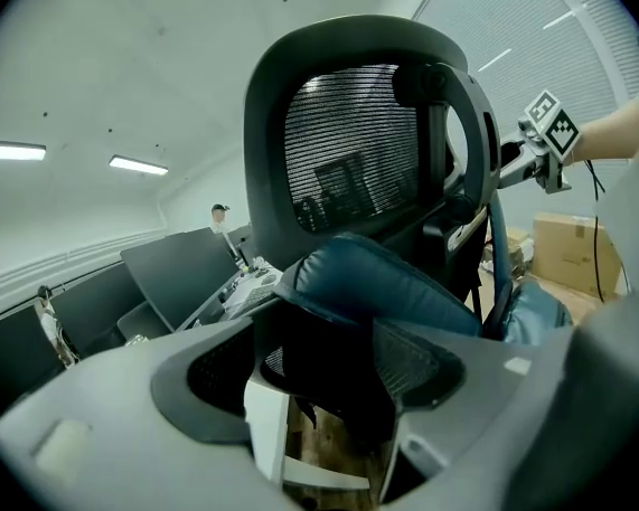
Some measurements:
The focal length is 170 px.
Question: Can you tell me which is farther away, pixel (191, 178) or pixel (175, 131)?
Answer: Pixel (191, 178)

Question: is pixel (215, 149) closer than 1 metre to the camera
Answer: No

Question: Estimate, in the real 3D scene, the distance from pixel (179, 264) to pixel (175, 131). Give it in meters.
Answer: 2.98 metres

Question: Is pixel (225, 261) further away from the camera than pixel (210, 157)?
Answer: No

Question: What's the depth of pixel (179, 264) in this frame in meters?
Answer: 0.54 metres

